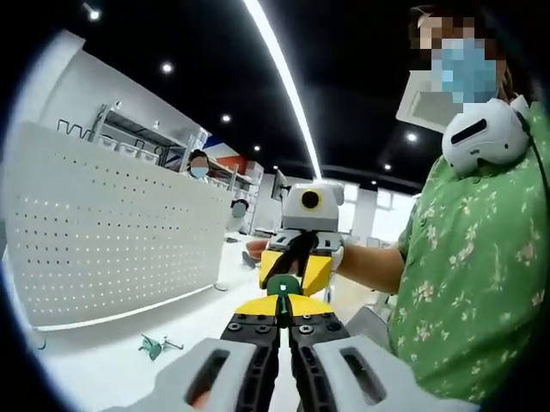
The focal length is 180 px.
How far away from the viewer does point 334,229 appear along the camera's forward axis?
234 mm

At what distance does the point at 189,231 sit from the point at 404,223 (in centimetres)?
604.4

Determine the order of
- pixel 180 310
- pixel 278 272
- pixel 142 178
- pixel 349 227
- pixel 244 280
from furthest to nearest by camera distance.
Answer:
pixel 349 227
pixel 244 280
pixel 180 310
pixel 142 178
pixel 278 272

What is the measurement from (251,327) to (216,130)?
4.43 meters

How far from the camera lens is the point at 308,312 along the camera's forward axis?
0.259ft

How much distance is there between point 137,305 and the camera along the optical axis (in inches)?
11.77

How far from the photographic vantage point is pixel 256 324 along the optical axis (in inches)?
2.96

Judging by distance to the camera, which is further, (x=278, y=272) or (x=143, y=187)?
(x=143, y=187)

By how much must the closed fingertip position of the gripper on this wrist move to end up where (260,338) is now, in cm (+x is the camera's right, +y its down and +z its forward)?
(-0.5, 0.4, -6.2)

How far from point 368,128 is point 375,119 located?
31.6 cm

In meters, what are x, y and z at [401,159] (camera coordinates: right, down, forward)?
(2.860, -1.196, 3.437)

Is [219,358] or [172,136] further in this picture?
[172,136]

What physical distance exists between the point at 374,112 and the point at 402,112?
3.370 ft

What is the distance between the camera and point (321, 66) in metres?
1.76

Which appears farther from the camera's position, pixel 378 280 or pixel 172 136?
pixel 172 136

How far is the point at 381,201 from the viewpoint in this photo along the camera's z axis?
5.24m

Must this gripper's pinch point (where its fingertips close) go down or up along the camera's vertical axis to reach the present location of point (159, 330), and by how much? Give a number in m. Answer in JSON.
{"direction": "down", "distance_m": 0.227}

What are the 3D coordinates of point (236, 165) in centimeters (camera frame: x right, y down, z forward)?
(-95.3, -100.0, 387.4)

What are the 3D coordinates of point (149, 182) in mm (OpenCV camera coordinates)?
(-286, -61, 323)

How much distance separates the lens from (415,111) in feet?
4.40

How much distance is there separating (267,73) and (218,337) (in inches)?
111.13

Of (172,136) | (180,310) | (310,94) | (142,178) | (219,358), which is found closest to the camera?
(219,358)

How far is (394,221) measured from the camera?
495.0 cm

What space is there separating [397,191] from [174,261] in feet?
20.72

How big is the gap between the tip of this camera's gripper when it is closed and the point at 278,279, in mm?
5

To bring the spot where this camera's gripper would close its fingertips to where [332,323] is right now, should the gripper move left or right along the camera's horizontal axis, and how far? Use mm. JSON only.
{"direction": "right", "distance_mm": 26}

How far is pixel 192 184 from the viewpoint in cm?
45.5
